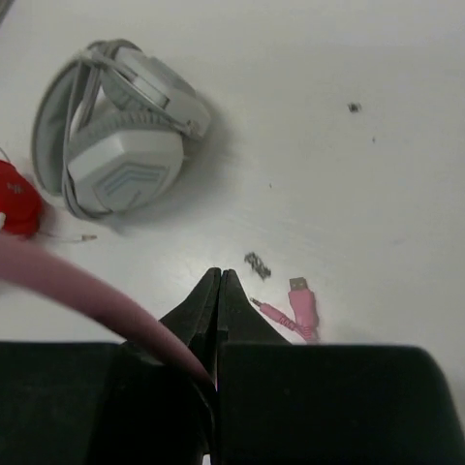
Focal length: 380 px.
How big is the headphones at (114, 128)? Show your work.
Actual span ≈ 15.6 cm
Edge pixels: (65, 204), (159, 61)
Span in pixels = √((159 - 65)² + (204 - 61)²) = 171 px
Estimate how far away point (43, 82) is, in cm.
51.3
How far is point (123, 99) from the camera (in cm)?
32.4
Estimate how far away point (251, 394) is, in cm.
3.1
